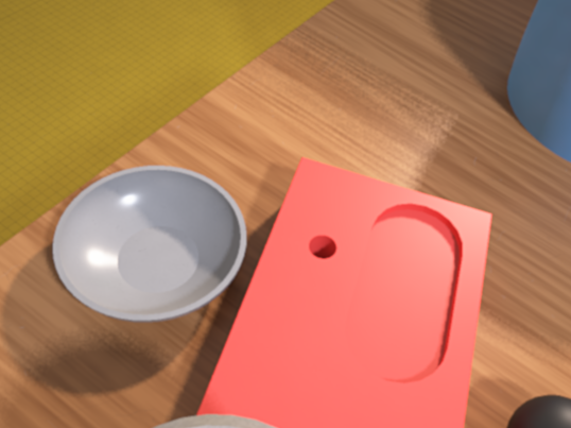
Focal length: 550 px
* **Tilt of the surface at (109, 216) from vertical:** 54°
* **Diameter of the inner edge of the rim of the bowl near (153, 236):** 3 inches
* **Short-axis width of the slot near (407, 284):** 2 inches
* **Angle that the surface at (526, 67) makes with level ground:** 86°
